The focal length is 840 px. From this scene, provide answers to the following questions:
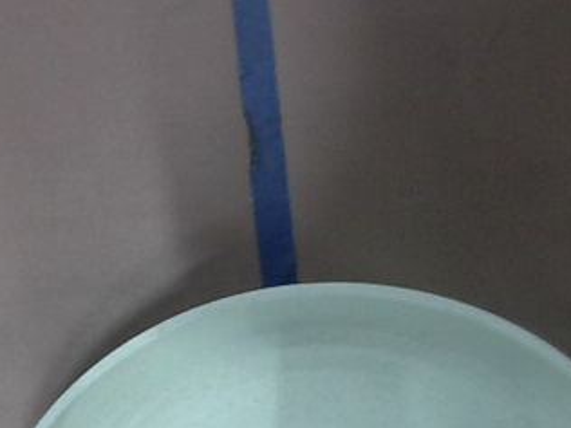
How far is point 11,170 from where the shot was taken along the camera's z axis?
23.3 cm

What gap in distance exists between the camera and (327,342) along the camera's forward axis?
230 mm

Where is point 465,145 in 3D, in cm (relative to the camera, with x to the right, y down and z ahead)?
(4.8, -1.8, 23.1)

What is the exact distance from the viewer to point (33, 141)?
9.15 inches

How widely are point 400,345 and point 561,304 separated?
47mm

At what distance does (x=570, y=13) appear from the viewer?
22.6 centimetres

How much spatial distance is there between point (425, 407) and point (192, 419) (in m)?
0.07

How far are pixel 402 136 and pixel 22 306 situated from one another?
0.12m

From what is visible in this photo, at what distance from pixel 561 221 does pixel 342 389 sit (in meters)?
0.08

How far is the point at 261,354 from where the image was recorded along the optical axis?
0.23 meters

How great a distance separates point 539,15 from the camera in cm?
22.6

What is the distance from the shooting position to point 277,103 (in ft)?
0.76

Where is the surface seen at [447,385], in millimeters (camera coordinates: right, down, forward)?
(45, 48, 234)

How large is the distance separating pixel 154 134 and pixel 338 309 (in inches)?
2.75

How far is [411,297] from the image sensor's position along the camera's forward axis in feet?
0.69

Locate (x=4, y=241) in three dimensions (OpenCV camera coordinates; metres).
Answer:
(-0.080, 0.008, 0.236)

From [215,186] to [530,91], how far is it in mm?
88

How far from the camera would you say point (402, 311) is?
8.49 inches
